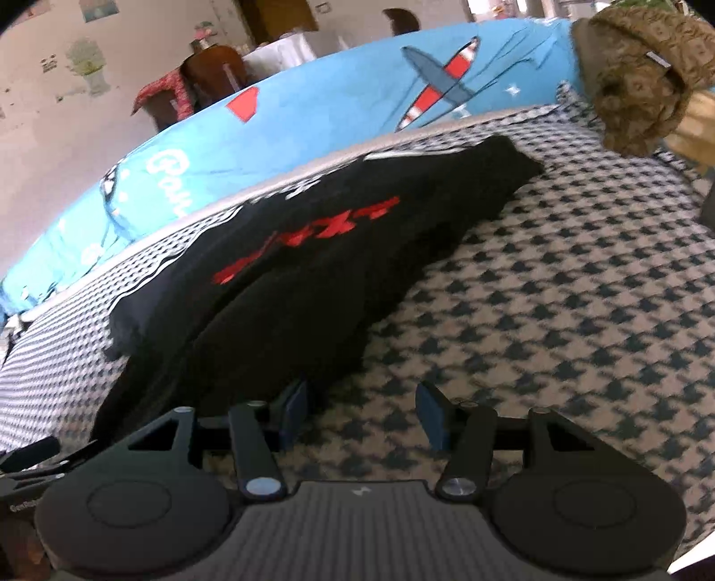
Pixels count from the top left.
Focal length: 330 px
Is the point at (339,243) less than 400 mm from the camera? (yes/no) yes
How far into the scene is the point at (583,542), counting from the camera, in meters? Around 0.035 m.
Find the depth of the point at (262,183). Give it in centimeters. Looks like 49.0 cm.
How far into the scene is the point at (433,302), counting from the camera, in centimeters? About 22.4 cm from the camera.
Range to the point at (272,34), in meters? 2.939 m or so.
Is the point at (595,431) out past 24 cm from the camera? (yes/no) no
